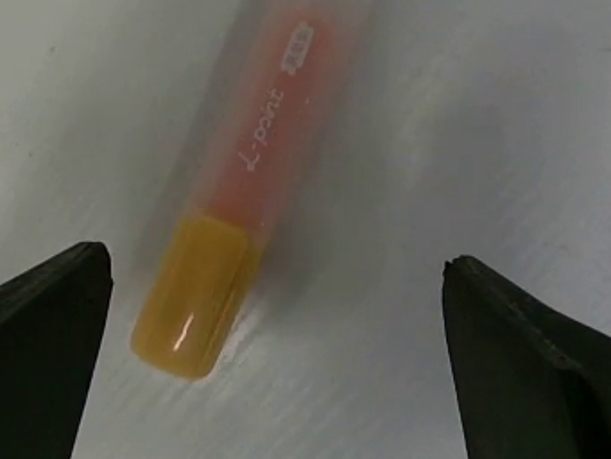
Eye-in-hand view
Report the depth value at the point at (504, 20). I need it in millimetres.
174 millimetres
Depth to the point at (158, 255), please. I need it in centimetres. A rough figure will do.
19 centimetres
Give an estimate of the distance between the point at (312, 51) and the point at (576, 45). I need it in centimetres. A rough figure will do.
7 centimetres
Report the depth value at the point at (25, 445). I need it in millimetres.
111 millimetres
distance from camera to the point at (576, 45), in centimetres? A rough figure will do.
18 centimetres
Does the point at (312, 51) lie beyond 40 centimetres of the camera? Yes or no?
no
